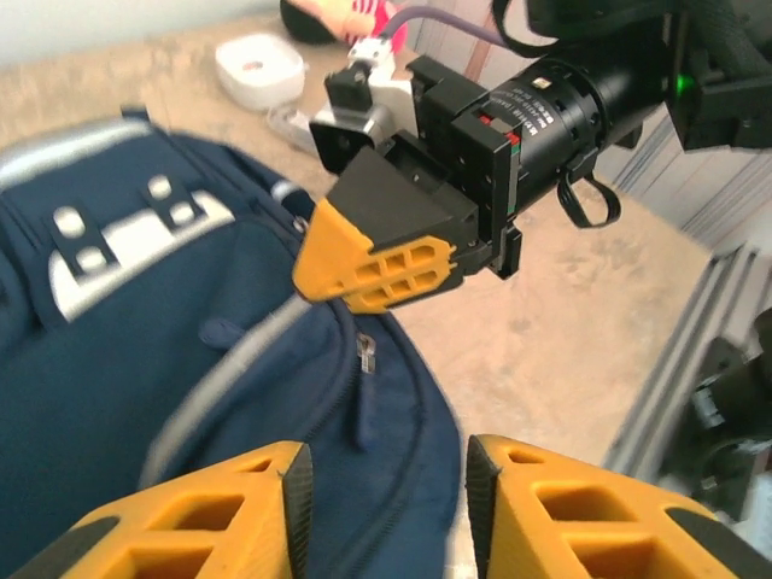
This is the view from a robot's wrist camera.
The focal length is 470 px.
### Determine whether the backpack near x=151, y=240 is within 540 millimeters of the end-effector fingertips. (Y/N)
Y

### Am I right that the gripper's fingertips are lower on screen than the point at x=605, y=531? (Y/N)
N

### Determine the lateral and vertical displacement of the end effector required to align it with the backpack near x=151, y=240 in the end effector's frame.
155 millimeters left, then 34 millimeters down

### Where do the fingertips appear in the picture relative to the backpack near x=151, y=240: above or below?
below

